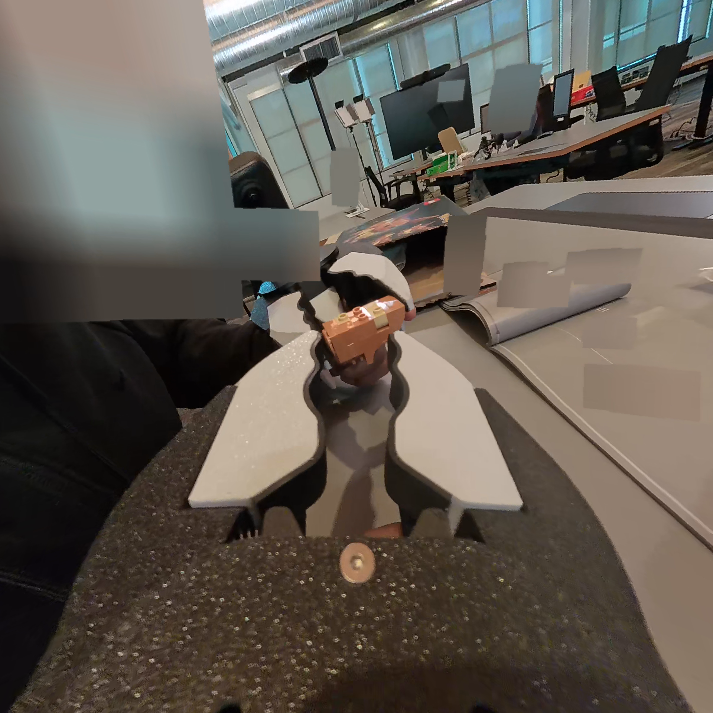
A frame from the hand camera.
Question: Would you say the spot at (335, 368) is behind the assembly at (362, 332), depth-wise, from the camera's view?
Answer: Yes

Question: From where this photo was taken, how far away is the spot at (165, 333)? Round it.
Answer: I'd estimate 34 centimeters.

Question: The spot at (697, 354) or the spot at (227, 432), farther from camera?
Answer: Probably the spot at (697, 354).

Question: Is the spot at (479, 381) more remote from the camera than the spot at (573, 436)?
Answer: Yes

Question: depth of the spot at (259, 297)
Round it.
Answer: Roughly 24 centimeters from the viewpoint.

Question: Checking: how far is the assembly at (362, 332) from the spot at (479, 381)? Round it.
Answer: That's roughly 16 centimeters.

